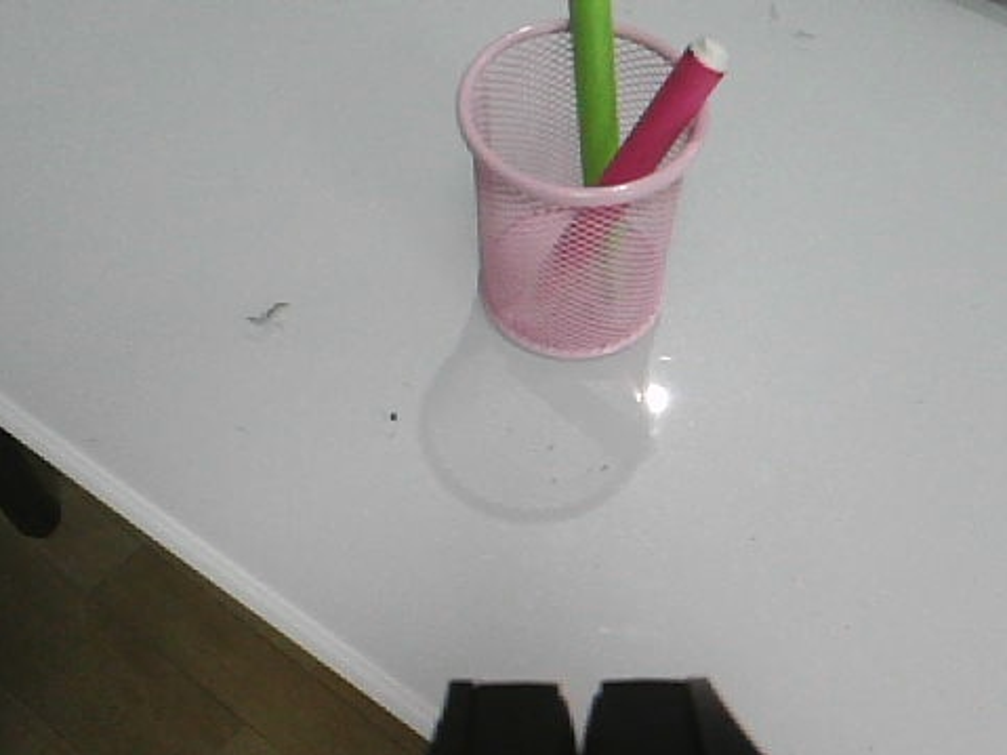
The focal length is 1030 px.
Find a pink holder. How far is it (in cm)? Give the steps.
Pixel: (572, 253)
Edge pixels: (473, 166), (671, 218)
Size in pixels = √((671 - 473)² + (218 - 166)²) = 205 px
True size ≈ 7.4 cm
Depth = focal length · true size / size in pixels = 1030 · 7.4 / 205 = 37.2 cm
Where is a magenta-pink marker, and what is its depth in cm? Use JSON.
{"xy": [703, 64], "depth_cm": 35.0}
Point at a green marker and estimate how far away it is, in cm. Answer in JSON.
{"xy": [596, 99], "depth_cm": 38.7}
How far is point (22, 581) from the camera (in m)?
1.188
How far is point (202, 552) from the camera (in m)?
0.391
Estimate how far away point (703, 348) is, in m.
0.443
